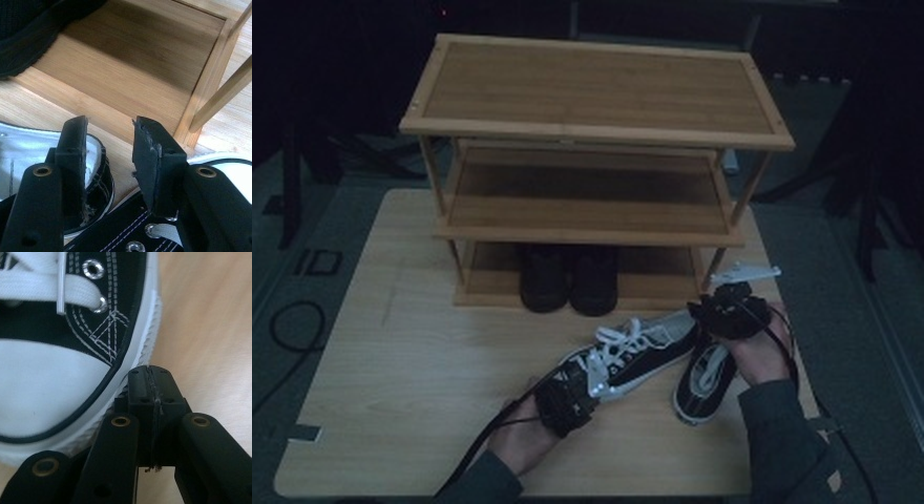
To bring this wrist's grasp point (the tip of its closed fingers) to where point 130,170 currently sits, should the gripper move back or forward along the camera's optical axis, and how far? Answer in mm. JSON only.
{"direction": "forward", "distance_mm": 88}

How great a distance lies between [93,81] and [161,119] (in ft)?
0.25

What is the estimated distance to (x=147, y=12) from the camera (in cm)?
29.2

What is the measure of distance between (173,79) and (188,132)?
0.06 m

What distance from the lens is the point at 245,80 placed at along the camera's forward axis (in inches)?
6.00

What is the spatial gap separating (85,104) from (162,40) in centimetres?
12.7

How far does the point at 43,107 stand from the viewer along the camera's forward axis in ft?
0.69

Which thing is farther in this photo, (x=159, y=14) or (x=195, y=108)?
(x=159, y=14)

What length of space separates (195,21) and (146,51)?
8.5cm

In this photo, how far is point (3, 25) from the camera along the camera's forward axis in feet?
0.57

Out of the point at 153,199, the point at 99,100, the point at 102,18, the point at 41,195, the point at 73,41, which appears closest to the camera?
the point at 41,195

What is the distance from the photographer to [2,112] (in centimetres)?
20.1

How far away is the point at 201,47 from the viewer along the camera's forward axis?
0.908 ft

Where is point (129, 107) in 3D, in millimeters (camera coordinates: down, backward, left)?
(-18, -223, -3)

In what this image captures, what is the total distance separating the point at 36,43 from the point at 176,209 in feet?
0.65

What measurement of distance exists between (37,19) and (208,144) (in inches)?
7.72

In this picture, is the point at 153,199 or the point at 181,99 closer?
the point at 153,199

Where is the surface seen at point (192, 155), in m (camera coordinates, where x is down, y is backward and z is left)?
(0.026, -0.209, -0.056)

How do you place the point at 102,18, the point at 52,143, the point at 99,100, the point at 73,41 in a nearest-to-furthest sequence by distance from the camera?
1. the point at 52,143
2. the point at 99,100
3. the point at 73,41
4. the point at 102,18

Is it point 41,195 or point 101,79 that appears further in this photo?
point 101,79

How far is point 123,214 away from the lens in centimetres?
13.7

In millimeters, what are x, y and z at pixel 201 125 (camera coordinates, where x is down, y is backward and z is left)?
(0, -206, -62)

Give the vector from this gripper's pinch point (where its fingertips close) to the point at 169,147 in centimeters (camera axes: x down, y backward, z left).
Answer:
(0.1, 3.0, -2.5)

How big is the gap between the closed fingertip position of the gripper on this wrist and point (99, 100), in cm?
11.5

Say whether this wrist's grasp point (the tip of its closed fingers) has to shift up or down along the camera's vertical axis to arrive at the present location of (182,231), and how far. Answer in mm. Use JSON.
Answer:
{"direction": "down", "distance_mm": 26}

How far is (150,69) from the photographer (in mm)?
250

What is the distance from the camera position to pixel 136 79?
0.790 feet
